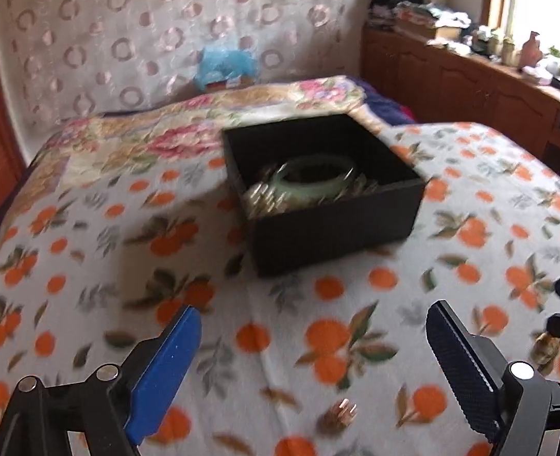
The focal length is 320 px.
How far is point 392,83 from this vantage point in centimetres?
181.6

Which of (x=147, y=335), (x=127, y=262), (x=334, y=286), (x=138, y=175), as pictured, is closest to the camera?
(x=147, y=335)

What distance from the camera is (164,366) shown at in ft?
0.271

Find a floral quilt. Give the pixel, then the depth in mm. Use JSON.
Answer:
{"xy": [192, 128], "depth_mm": 1096}

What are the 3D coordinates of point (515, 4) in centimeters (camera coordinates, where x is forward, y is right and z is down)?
(116.0, 138.6, -137.4)

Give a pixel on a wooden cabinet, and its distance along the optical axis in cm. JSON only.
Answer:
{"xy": [522, 102], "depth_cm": 98.7}

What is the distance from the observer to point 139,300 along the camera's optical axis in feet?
0.674

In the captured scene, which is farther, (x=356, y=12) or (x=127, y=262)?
(x=356, y=12)

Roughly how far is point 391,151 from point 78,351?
0.278m

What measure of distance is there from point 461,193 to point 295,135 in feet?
0.584

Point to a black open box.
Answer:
(326,190)

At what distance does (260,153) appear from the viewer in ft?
0.941

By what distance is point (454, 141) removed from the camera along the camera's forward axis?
37.4 centimetres

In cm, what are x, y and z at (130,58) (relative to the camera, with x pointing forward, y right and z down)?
(158.6, -94.7, -101.7)

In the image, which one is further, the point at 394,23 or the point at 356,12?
the point at 356,12

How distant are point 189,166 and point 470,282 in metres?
0.292

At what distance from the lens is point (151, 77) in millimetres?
1720

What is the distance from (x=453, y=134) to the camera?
387 mm

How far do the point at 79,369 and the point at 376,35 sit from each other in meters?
2.266

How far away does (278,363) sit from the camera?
17.2cm

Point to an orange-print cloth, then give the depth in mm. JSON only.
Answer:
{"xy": [367, 335], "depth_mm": 182}
